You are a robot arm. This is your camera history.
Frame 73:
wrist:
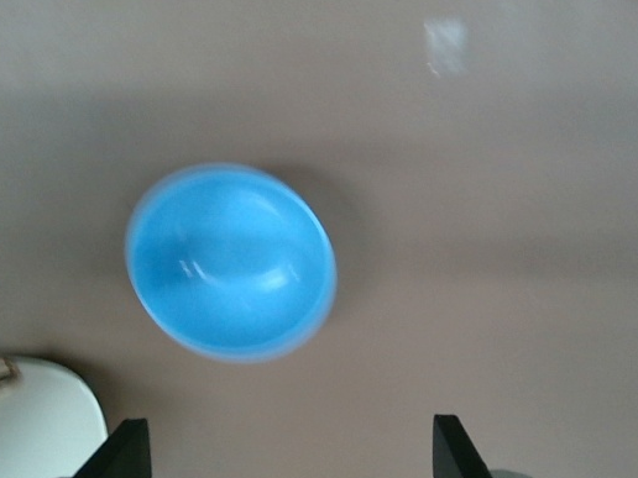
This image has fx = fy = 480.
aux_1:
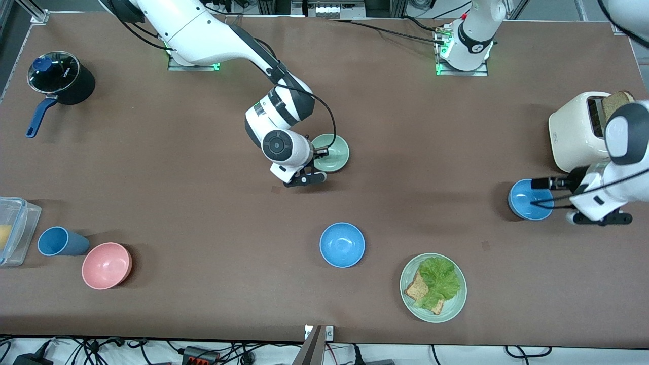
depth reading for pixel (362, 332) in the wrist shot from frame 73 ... 0.392 m
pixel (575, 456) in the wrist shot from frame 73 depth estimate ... 0.431 m
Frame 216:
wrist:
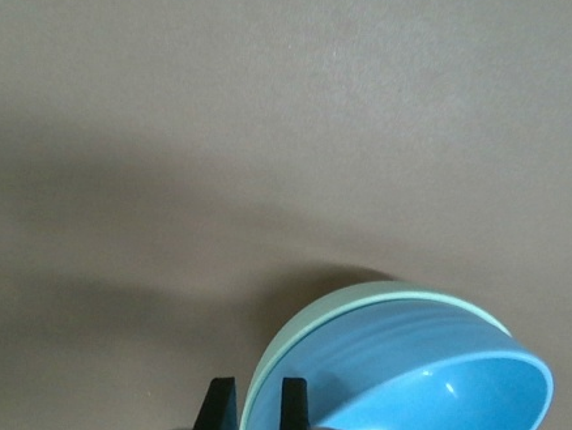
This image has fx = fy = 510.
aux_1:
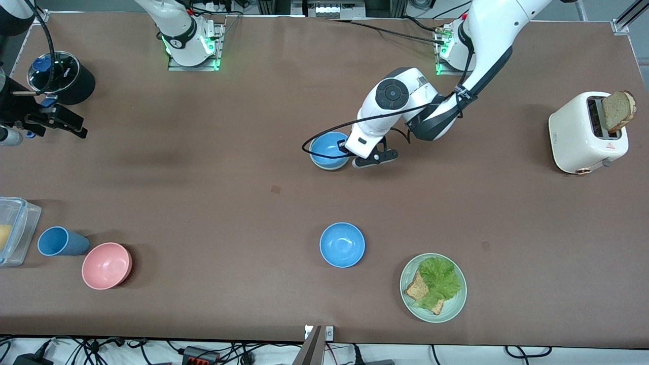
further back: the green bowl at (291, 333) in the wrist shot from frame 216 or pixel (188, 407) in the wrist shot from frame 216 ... pixel (188, 407) in the wrist shot from frame 216
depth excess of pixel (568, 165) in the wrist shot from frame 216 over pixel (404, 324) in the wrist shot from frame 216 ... 0.067 m
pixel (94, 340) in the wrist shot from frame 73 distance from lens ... 0.402 m
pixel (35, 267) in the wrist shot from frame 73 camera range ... 0.379 m
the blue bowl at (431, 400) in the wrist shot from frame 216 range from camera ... 0.240 m
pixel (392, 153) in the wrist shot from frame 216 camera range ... 0.248 m
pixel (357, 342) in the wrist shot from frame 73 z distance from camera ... 0.395 m
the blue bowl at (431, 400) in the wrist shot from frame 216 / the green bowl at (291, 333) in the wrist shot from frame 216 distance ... 0.083 m
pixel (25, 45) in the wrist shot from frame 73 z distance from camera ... 0.321 m
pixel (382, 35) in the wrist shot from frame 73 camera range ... 0.313 m
